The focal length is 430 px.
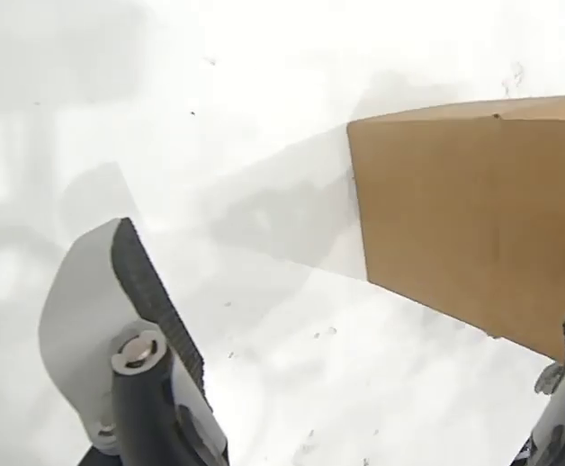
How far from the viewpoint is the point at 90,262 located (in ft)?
0.33

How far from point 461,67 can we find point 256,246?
14.7cm

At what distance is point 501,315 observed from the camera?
0.14m

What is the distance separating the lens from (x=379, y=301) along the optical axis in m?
0.22

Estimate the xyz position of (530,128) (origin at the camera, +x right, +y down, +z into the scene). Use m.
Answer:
(0.072, -0.031, 0.115)

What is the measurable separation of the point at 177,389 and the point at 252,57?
0.13 meters

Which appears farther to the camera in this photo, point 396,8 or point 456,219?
point 396,8

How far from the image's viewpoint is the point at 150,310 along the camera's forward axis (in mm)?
97

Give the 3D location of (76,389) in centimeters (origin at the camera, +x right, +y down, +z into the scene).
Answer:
(-3.8, 2.9, 8.6)

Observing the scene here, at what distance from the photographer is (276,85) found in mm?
177

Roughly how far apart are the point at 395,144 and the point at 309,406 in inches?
5.28

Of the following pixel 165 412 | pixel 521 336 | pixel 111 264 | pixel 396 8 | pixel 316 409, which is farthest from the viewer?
pixel 316 409

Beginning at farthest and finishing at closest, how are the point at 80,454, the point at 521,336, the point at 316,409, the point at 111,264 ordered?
the point at 316,409, the point at 80,454, the point at 521,336, the point at 111,264

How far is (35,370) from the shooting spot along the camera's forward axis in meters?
0.16

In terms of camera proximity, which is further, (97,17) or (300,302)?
(300,302)

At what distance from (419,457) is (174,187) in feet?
0.74

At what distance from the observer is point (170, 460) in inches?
2.76

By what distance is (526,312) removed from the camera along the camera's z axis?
0.13 meters

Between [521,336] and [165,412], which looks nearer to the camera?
[165,412]

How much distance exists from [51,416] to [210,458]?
0.373 ft

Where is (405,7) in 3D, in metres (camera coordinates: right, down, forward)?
(0.057, -0.108, 0.197)

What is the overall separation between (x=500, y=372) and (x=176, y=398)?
0.29 m

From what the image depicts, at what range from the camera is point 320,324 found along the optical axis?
0.21m
